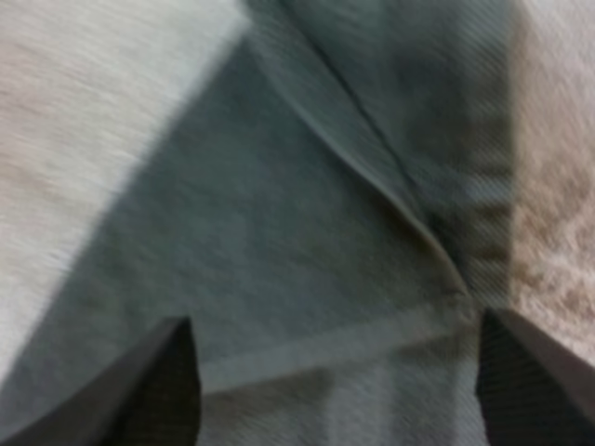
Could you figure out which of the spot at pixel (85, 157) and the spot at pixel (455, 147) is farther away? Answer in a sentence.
Of the spot at pixel (85, 157) and the spot at pixel (455, 147), the one sitting further away is the spot at pixel (85, 157).
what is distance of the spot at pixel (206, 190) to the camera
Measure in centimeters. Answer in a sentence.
The distance from the camera to the spot at pixel (206, 190) is 26.3cm.
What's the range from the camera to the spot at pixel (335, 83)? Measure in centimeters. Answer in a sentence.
The z-distance from the camera to the spot at pixel (335, 83) is 24.4cm.
